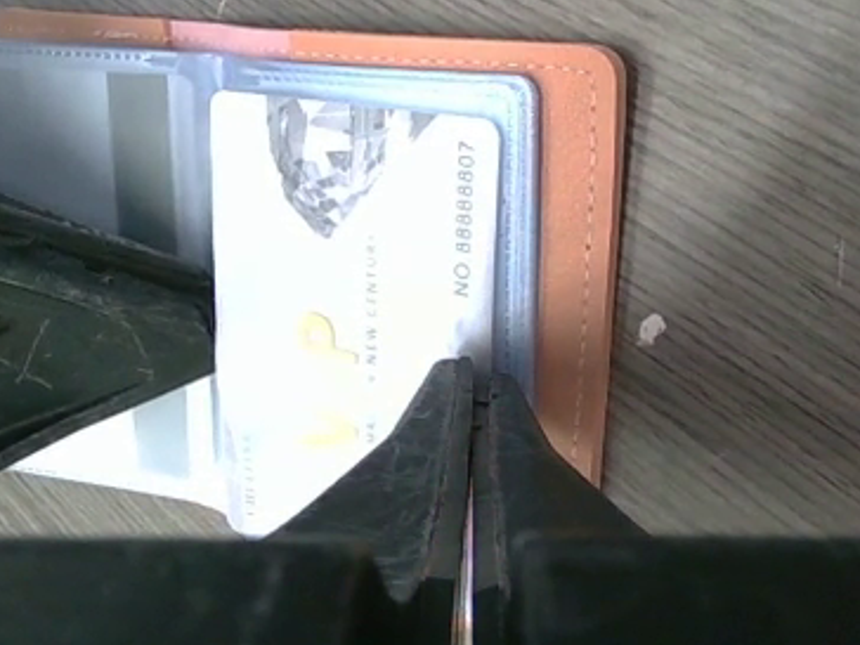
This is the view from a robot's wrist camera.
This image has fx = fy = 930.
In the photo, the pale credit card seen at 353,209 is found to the left of the gripper.
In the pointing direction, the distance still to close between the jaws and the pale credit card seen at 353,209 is 2 centimetres.
